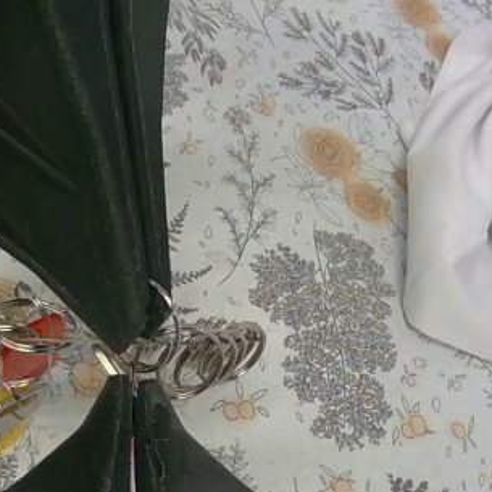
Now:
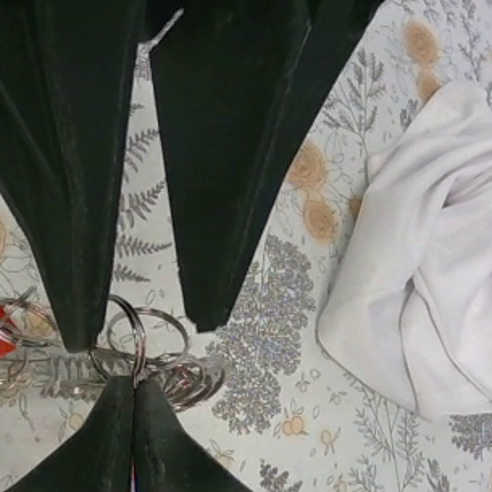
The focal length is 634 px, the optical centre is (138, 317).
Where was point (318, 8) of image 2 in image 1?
moved
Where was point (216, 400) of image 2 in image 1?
[313, 419]
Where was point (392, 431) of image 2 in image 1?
out of view
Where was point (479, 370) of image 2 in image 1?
out of view
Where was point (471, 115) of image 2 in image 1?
out of view
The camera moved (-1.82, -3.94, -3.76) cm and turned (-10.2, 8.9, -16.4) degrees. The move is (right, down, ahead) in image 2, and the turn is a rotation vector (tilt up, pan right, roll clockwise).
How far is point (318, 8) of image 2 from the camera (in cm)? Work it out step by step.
In image 1: it moved, so can't triangulate
Estimated depth ≈ 11.4 cm
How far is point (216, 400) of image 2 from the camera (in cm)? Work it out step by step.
In image 1: (313, 419)
Lens distortion: small
With the camera's turn undone = (313, 419) rotated by (10.2, -8.9, 16.4) degrees = (191, 335)
Disparity in y = 335 - 400 = -65 px
Pixels from centre = 335 - 317 = 18 px
Depth = (focal length * move down - pixels from centre * move ahead) / disparity = (634 * (-3.94) - 18 * (-3.76)) / (-65) = (-2497.96 - (-67.68)) / (-65) = -2430.28 / (-65) = 37.4 cm
